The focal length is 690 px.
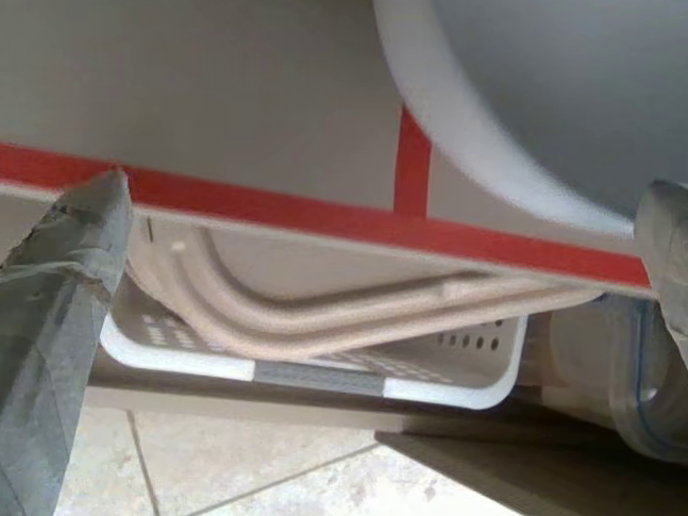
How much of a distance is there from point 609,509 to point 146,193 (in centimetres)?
33.2

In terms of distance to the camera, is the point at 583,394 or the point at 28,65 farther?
the point at 583,394

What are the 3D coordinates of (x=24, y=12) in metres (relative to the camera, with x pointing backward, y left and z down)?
(-0.151, 0.072, -0.055)

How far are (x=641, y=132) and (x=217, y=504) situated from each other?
1.861 ft

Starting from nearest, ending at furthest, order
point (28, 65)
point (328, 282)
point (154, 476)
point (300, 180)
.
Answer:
point (28, 65) → point (300, 180) → point (328, 282) → point (154, 476)

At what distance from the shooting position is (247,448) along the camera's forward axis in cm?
65.0

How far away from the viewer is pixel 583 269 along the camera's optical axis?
0.203 metres

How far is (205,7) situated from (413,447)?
1.497 feet

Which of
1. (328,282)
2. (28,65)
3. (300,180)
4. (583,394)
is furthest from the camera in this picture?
(583,394)

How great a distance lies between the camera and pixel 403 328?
287 mm

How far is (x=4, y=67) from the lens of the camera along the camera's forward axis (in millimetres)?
150

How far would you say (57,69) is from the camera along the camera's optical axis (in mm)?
154

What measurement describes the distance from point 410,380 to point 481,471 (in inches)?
3.78

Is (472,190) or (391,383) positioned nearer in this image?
(472,190)

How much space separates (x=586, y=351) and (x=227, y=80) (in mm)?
400

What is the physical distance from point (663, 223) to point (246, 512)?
60.2cm

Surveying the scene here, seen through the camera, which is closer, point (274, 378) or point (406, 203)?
point (406, 203)

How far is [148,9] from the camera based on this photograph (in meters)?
0.160

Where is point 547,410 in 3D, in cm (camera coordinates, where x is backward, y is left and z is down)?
(-58.6, -17.1, 12.8)

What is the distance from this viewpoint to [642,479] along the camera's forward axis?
1.623 feet

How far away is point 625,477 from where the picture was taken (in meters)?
0.496

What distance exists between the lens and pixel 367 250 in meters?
0.189

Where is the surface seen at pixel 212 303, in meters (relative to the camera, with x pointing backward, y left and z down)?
(-0.265, 0.051, 0.018)
